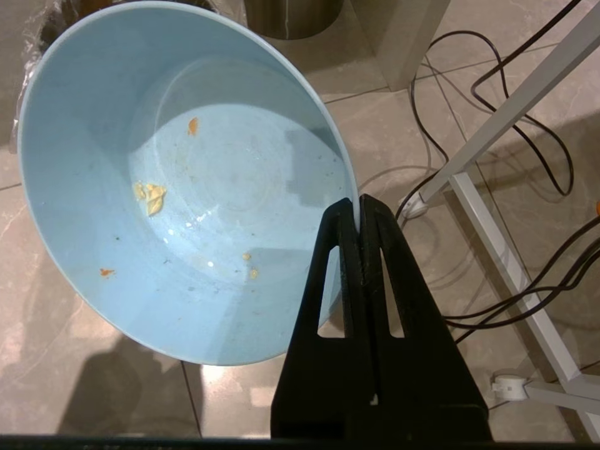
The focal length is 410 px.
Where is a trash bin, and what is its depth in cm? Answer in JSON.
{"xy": [285, 19], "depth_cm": 76.7}
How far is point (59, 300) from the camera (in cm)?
63.6
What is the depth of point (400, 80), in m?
0.775
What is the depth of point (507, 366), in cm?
68.6
